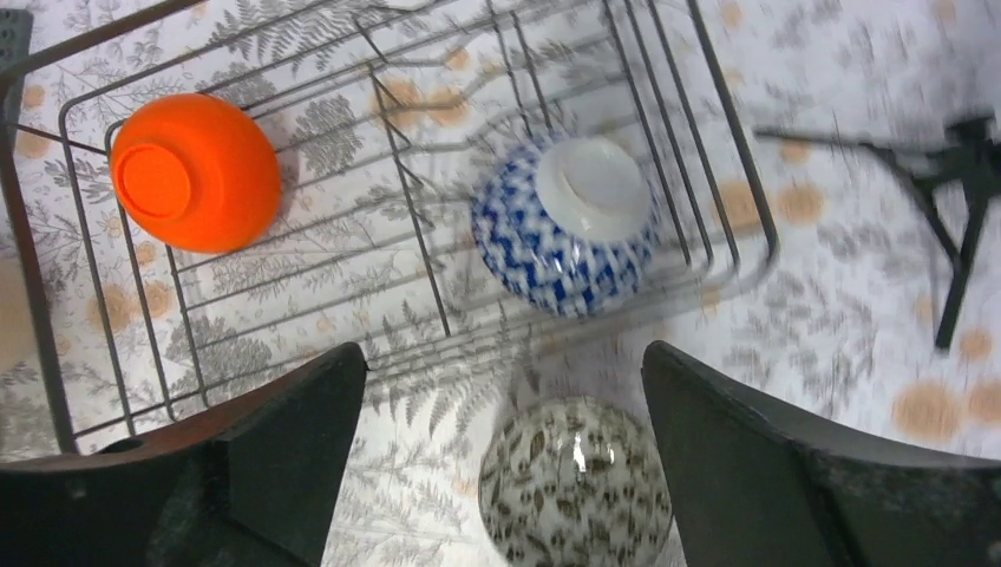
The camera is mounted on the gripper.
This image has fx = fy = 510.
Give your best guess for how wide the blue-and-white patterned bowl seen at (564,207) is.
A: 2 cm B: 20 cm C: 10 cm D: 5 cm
C: 10 cm

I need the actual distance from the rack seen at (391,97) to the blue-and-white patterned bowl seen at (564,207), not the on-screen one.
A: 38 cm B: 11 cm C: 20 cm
C: 20 cm

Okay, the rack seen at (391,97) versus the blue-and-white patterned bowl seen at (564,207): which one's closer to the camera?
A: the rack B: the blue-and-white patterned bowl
B: the blue-and-white patterned bowl

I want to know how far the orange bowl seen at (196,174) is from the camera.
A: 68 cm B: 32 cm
B: 32 cm

